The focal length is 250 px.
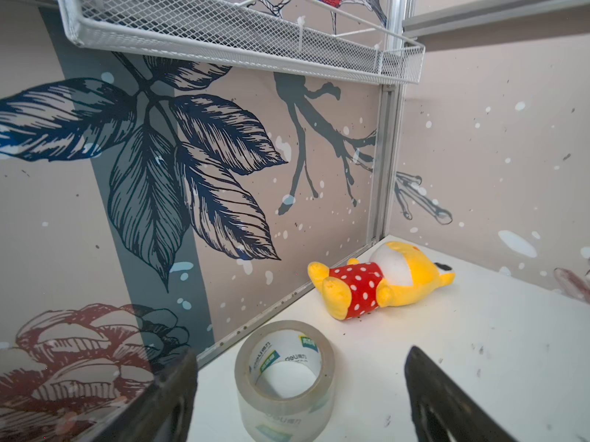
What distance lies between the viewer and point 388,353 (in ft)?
1.046

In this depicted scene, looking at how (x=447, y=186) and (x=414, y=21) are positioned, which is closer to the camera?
(x=414, y=21)

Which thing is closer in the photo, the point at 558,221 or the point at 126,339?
the point at 126,339

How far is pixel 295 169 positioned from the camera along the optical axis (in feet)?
1.399

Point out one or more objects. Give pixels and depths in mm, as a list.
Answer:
- tape roll (286, 378): 289 mm
- yellow plush toy (379, 281): 356 mm

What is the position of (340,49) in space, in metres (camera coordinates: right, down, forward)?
(0.065, -0.228, 0.345)

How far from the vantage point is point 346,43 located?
0.351m

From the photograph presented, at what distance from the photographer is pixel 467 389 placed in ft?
0.907

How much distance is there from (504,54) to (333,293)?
1.575 feet

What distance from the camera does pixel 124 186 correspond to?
0.868 ft

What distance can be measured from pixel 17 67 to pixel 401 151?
60.5 cm

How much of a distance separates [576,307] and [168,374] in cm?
57.5

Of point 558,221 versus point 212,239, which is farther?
point 558,221

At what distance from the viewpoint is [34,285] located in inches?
9.25

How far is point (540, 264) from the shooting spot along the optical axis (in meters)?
0.449

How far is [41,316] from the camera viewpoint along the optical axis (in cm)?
24.4

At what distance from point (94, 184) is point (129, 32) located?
0.463ft

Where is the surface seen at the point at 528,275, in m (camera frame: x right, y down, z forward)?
(0.443, 0.096, 0.465)
